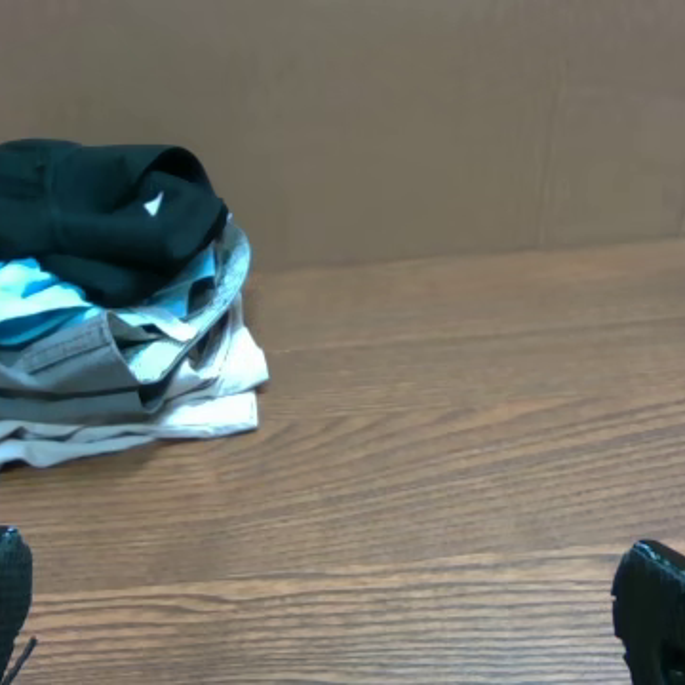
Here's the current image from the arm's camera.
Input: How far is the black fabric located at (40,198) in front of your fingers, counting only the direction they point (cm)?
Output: around 33.9 cm
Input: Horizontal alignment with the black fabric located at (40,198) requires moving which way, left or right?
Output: left
